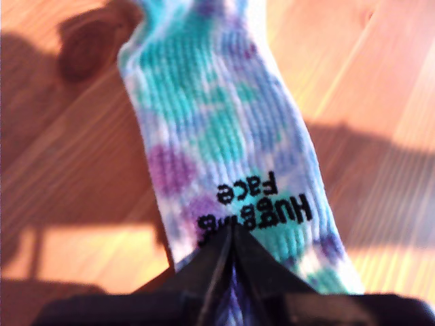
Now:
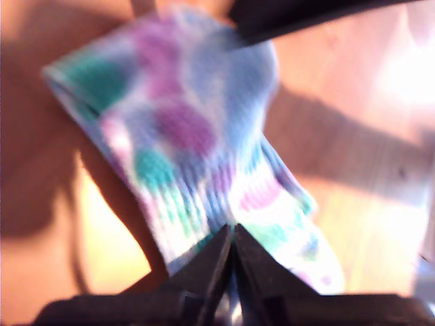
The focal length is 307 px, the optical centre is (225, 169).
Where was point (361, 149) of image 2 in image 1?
[398, 147]
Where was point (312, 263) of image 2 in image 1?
hidden
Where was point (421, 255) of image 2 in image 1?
out of view
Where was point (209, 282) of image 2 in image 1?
on the gripper
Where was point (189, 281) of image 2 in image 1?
on the gripper
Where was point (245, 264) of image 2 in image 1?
on the gripper
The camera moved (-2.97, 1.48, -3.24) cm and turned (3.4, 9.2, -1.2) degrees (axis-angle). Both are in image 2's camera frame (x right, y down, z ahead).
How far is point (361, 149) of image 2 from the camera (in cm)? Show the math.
Match in image 1: (398, 147)
Lens distortion: small
With the camera's turn undone = (398, 147) rotated by (-3.4, -9.2, 1.2) degrees = (338, 169)
Disparity in x = 338 − 361 = -23 px
Pixels from centre = 338 − 225 = 113 px
Depth = (focal length × move right − pixels from centre × move ahead) ÷ disparity = (307 × (-2.97) − 113 × (-3.24)) ÷ (-23) = (-911.79 − (-366.12)) ÷ (-23) = -545.67 ÷ (-23) = 23.7 cm
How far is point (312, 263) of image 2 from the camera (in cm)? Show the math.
Match in image 1: hidden, so can't triangulate
Estimated depth ≈ 17.2 cm
